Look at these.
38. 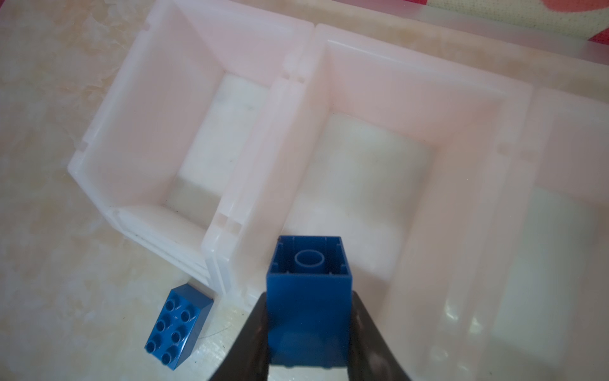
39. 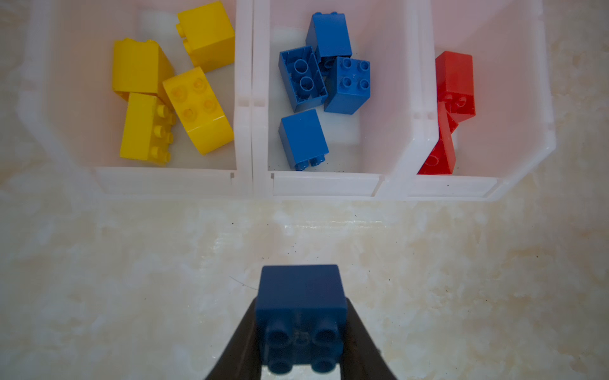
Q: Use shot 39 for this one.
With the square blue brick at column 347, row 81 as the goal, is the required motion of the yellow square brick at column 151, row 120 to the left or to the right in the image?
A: Right
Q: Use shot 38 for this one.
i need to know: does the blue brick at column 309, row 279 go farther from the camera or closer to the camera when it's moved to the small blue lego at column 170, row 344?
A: Farther
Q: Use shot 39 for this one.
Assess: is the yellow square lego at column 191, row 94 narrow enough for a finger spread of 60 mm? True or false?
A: True
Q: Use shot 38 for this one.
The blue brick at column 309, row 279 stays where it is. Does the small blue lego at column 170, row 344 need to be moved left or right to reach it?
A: Right
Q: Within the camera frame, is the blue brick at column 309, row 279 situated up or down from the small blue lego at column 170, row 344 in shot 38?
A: Up
